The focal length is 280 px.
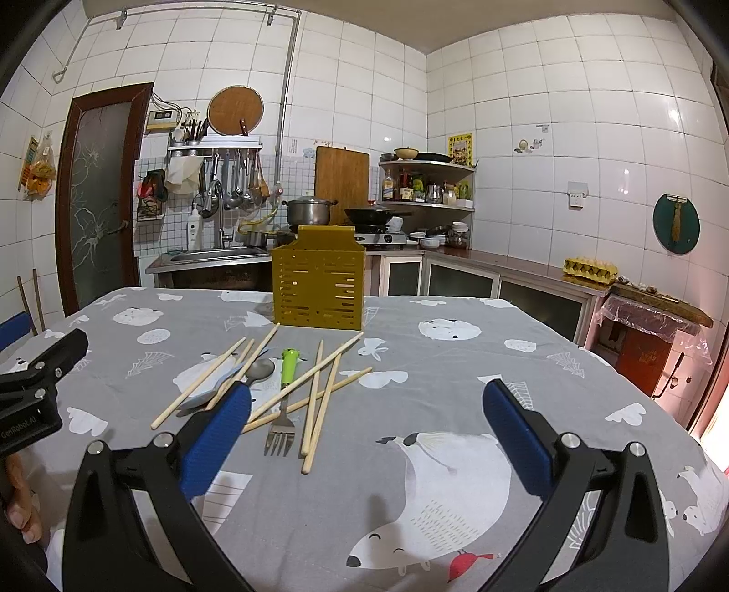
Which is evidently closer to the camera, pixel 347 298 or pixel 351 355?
pixel 351 355

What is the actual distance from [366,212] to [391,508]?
1.619 meters

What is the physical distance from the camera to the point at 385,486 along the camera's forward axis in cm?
17.2

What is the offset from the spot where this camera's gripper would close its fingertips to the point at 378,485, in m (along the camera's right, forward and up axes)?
(0.009, 0.044, -0.100)

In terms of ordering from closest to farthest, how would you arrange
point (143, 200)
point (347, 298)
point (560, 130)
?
point (347, 298)
point (143, 200)
point (560, 130)

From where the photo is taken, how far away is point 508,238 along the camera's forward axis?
5.838ft

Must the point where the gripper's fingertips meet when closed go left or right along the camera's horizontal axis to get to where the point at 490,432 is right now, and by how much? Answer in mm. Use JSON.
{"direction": "right", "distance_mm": 117}

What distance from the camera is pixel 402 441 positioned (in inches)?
8.69

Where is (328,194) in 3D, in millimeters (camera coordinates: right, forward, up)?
(-256, 1855, 728)

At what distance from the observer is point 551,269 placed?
1347mm

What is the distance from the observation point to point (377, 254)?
1.534 metres

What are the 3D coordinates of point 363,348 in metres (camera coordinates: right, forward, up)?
(-0.002, 0.398, -0.070)

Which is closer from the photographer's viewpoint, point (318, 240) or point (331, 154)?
point (318, 240)

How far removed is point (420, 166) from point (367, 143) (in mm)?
447

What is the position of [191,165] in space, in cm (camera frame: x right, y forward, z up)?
(-96.7, 120.8, 74.4)

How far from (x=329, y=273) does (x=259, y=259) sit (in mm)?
855

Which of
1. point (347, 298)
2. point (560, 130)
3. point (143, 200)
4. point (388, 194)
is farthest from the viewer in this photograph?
point (388, 194)

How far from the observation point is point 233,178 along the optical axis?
1.454 metres

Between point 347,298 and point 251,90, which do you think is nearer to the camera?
point 347,298

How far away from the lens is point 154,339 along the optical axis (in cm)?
35.6

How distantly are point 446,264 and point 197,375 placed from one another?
4.906ft

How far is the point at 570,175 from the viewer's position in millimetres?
1292

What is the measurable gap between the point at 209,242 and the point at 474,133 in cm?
208.7

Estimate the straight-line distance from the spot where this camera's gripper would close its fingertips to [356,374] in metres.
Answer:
0.206

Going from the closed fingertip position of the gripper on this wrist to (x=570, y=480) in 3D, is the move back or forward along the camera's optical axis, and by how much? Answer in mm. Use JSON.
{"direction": "back", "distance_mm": 85}

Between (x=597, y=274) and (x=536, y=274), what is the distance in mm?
390

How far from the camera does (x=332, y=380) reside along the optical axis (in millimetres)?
302
